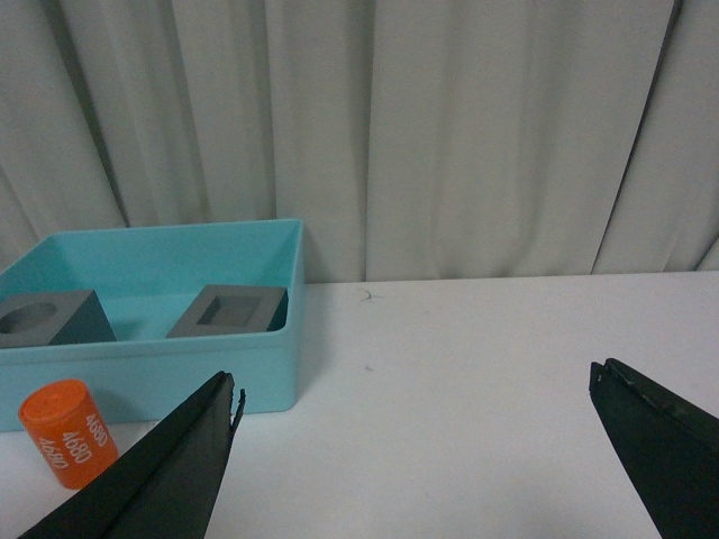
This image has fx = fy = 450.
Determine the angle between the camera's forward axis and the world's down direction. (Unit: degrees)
About 59 deg
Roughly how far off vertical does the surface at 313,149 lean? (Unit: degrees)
About 4 deg
